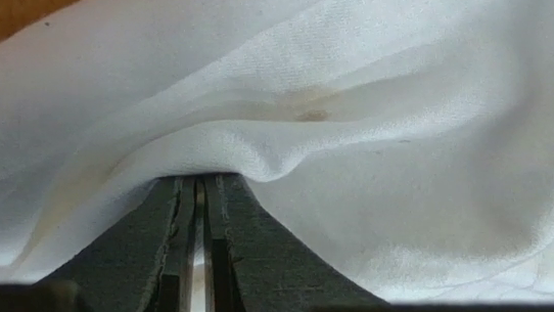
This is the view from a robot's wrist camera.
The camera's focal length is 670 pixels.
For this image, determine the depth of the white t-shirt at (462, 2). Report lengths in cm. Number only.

11.5

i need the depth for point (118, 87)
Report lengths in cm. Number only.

10.8

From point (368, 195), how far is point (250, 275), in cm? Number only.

7.1

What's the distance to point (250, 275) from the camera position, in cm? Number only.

8.2

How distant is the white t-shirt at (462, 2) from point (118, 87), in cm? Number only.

6.0

